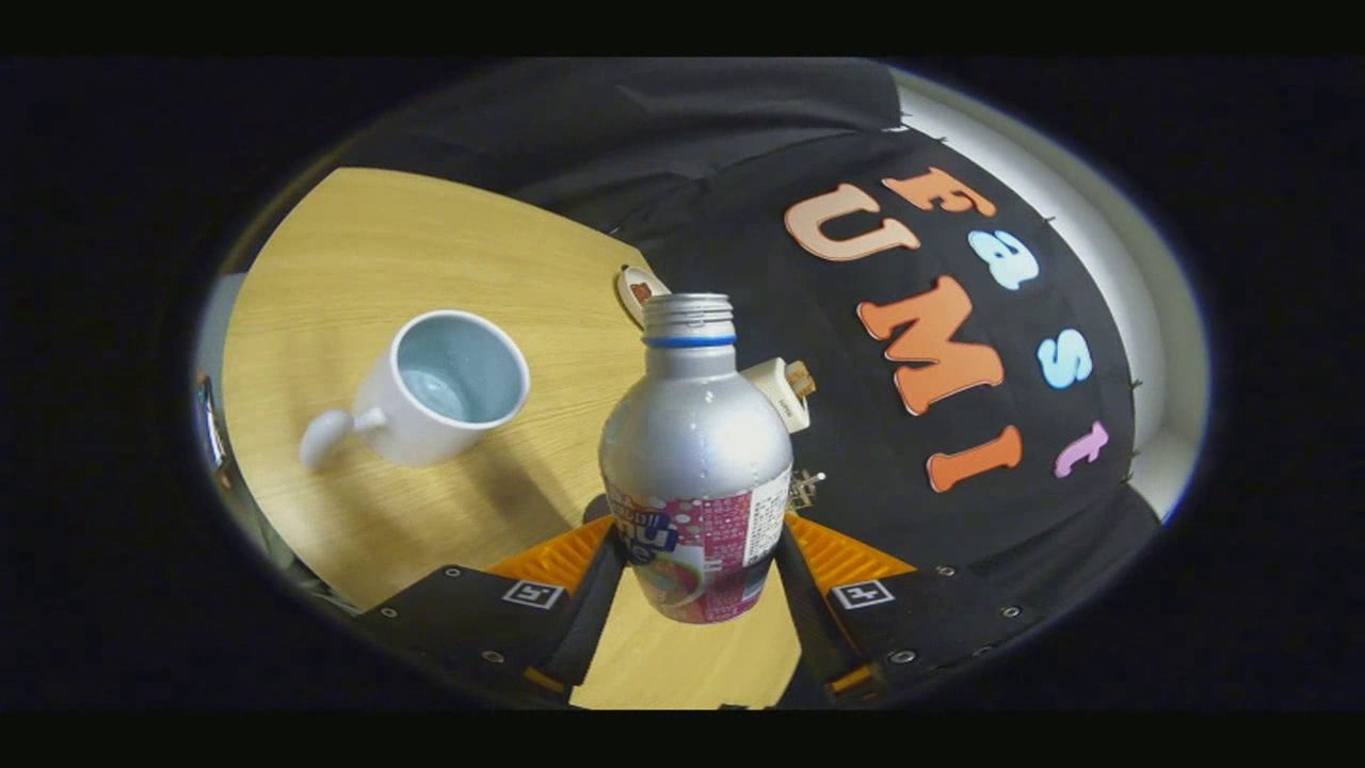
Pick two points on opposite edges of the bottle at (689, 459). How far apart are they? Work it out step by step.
Physical size ≈ 5.8 cm
Edges: (599, 459), (792, 459)
Size in pixels = 792 - 599 = 193 px
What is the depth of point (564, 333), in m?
0.409
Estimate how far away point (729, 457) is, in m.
0.093
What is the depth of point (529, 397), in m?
0.308
